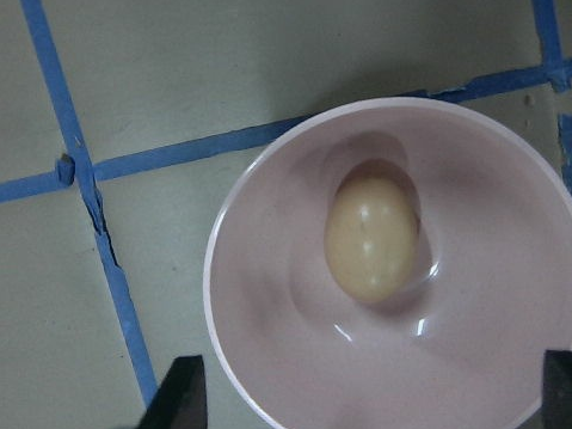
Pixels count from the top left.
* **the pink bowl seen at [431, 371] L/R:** right
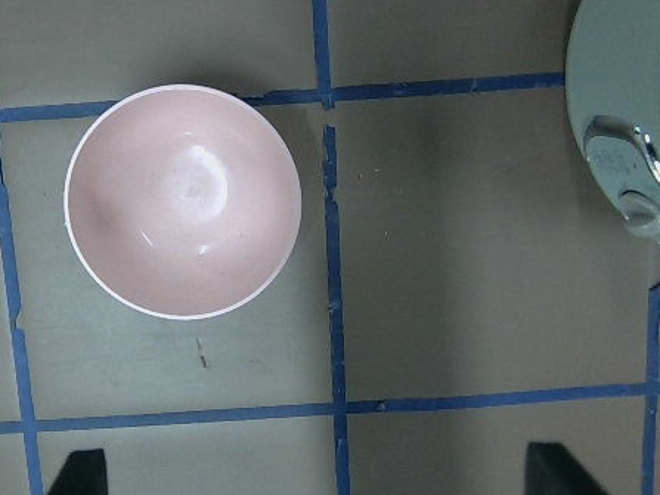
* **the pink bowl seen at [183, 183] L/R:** left
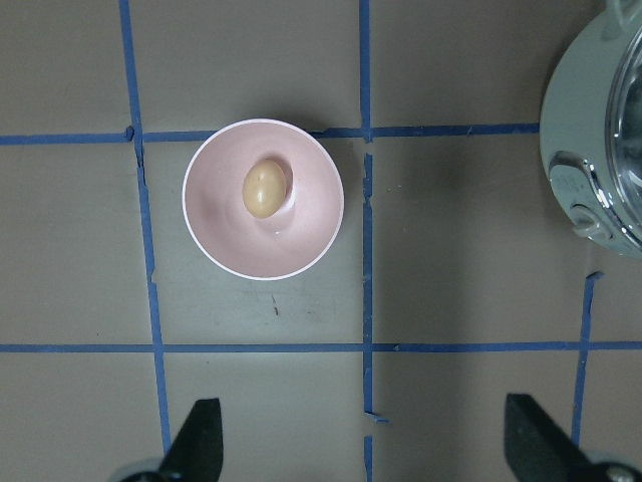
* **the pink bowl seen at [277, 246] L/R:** left
